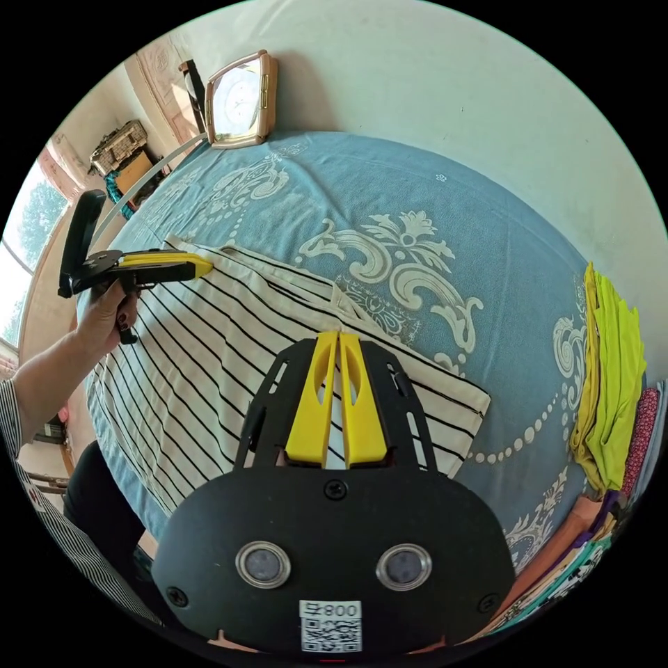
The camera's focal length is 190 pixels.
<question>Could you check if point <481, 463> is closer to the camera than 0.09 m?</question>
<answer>No.</answer>
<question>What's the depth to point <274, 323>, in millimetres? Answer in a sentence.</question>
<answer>Point <274, 323> lies at roughly 277 mm from the camera.</answer>
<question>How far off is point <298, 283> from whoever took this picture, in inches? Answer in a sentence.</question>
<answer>Measured from the camera, point <298, 283> is 11.6 in away.</answer>
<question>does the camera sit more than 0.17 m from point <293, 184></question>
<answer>Yes.</answer>
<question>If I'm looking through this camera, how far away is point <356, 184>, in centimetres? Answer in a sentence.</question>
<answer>Relative to the camera, point <356, 184> sits at a depth of 37.1 cm.</answer>
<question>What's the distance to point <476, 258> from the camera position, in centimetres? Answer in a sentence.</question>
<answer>The distance from the camera to point <476, 258> is 29.0 cm.</answer>
